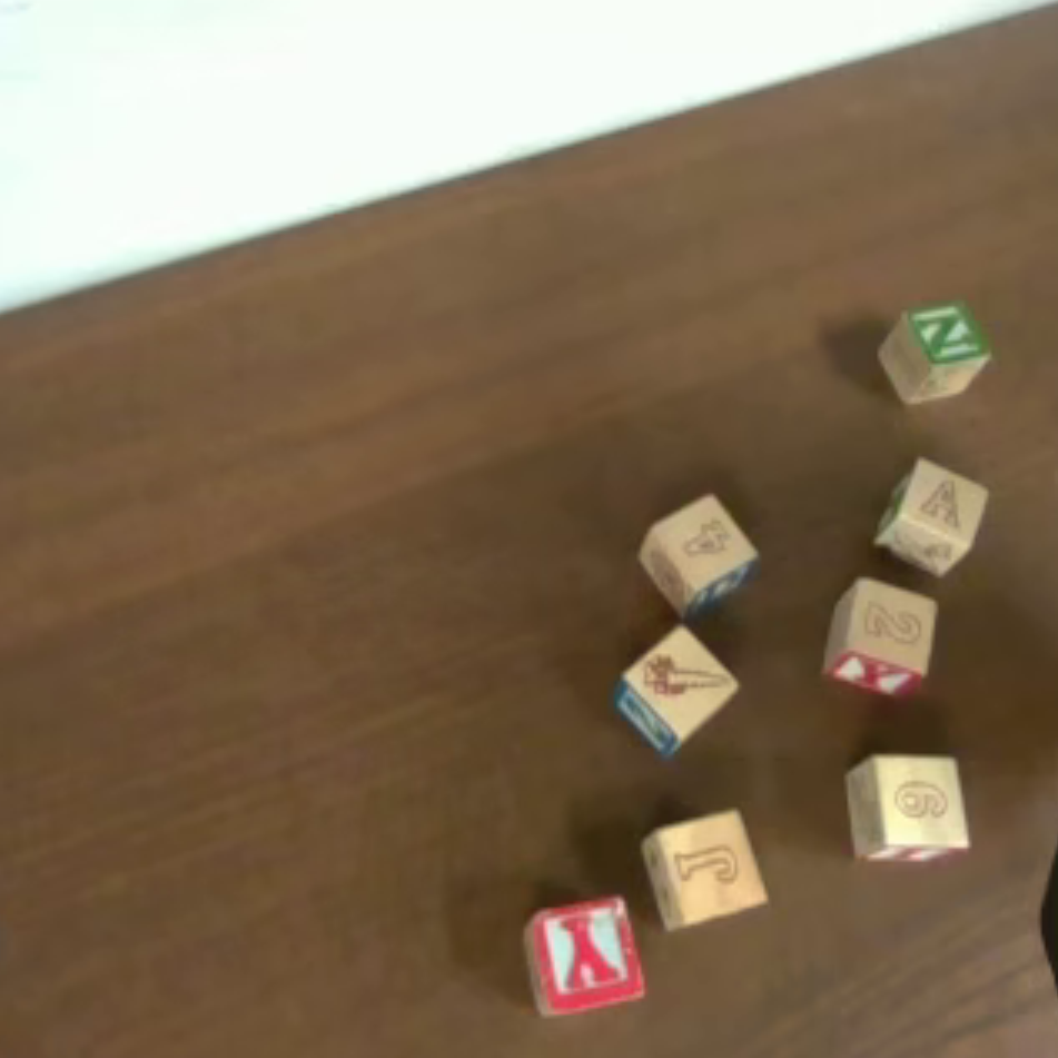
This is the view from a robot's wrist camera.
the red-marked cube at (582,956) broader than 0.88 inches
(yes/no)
yes
